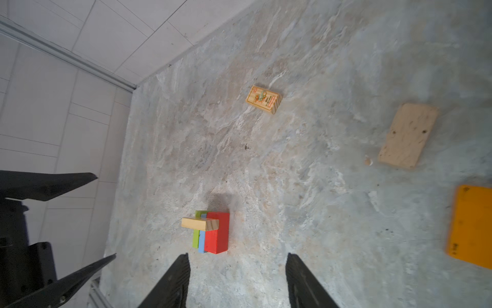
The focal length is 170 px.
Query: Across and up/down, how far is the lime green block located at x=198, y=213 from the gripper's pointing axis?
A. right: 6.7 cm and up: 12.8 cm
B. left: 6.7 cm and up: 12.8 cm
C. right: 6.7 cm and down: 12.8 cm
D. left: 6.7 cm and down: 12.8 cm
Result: D. left: 6.7 cm and down: 12.8 cm
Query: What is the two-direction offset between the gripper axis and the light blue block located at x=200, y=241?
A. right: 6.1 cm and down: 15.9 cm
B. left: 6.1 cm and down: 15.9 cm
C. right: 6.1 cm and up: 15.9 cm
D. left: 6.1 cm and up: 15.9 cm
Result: B. left: 6.1 cm and down: 15.9 cm
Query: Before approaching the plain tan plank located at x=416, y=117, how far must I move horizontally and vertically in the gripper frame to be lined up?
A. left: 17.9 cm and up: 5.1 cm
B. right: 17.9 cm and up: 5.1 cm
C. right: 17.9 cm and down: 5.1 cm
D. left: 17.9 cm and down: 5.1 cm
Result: B. right: 17.9 cm and up: 5.1 cm
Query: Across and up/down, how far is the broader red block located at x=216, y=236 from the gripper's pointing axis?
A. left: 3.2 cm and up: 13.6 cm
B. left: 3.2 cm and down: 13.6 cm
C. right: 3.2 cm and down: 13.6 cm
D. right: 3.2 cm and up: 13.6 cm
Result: B. left: 3.2 cm and down: 13.6 cm
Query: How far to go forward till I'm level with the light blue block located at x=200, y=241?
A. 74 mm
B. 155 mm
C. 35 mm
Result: B. 155 mm
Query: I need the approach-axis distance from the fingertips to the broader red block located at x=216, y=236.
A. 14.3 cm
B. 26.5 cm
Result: A. 14.3 cm
